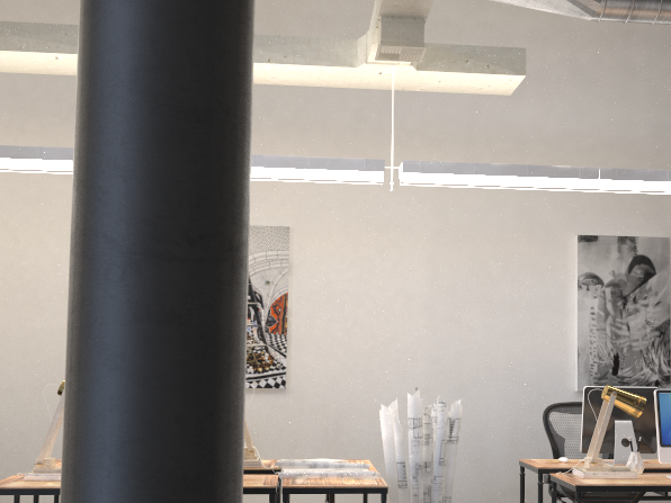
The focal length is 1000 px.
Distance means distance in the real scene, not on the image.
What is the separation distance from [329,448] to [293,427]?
0.31 meters

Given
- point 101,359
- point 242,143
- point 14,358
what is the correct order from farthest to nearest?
point 14,358
point 242,143
point 101,359

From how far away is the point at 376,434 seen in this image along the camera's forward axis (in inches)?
287

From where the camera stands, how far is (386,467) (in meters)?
6.02

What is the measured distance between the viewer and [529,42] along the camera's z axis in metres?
7.67

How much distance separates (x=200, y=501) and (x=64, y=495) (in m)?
0.40

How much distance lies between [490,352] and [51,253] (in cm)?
327

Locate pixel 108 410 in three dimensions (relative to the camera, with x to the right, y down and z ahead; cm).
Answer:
(-63, 44, 282)

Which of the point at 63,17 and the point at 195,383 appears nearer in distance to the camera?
the point at 195,383

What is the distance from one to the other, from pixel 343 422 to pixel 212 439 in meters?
4.50

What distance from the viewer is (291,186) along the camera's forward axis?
7.47 m

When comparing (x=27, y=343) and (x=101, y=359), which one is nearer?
(x=101, y=359)

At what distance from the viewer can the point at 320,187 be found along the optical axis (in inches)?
294

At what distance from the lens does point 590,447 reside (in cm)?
541

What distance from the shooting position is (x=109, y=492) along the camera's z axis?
2.79 m

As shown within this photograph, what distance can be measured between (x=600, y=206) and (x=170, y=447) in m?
5.43

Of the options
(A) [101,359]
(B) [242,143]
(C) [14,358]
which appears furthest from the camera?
(C) [14,358]

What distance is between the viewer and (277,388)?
288 inches

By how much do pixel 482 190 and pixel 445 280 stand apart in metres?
0.75

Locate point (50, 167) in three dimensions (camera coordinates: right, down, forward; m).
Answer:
(-1.60, -0.47, 5.82)

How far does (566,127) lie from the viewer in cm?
761

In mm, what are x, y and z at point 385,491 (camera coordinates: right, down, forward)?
(249, 1194, 4929)
